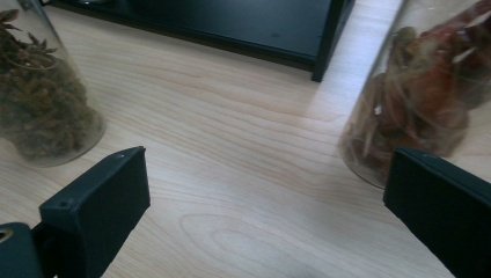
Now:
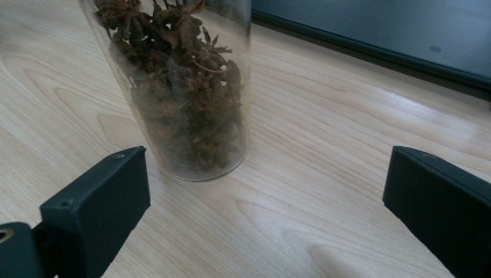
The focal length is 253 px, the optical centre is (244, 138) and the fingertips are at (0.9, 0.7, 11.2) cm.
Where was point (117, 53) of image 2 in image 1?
out of view
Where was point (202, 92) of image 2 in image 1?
[13, 85]
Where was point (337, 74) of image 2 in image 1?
[196, 64]
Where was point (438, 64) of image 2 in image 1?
[278, 48]
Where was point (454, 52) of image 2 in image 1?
[290, 36]
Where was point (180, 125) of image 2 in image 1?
[3, 116]
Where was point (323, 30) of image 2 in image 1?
[176, 26]
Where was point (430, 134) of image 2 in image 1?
[260, 103]
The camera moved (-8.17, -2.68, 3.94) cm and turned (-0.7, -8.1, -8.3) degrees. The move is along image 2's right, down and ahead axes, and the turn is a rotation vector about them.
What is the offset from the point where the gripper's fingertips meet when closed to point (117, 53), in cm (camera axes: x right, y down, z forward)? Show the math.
In image 1: out of view, so can't triangulate
Depth by eye: about 10.1 cm
Right of the camera = (x - centre x) * depth / focal length = (117 - 244) * 10.1 / 253 = -5.1 cm
Down from the camera = (y - centre y) * depth / focal length = (53 - 138) * 10.1 / 253 = -3.4 cm
Offset = (right, down, depth) - fingertips = (-5.1, -3.4, 10.1) - (0.9, 0.7, 11.2) = (-6.0, -4.1, -1.1) cm
If I closed now, would that point be between the fingertips? no
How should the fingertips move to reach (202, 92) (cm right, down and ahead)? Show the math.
In image 1: (13, 85)
Lens distortion: small
Without the rotation = (13, 85) rotated by (0.7, 8.1, 8.3) degrees = (80, 60)
Shift in x = 80 - 202 = -122 px
Pixels from centre = 80 - 244 = -164 px
Depth = (focal length * move right - pixels from centre * move ahead) / shift = (253 * (-8.17) - (-164) * 3.94) / (-122) = (-2067.01 - (-646.16)) / (-122) = -1420.85 / (-122) = 11.6 cm
Right of the camera = (x - centre x) * depth / focal length = (202 - 244) * 11.6 / 253 = -1.9 cm
Down from the camera = (y - centre y) * depth / focal length = (92 - 138) * 11.6 / 253 = -2.1 cm
Offset = (right, down, depth) - fingertips = (-1.9, -2.1, 11.6) - (0.9, 0.7, 11.2) = (-2.8, -2.8, 0.4) cm
If I closed now, would that point be between the fingertips? no
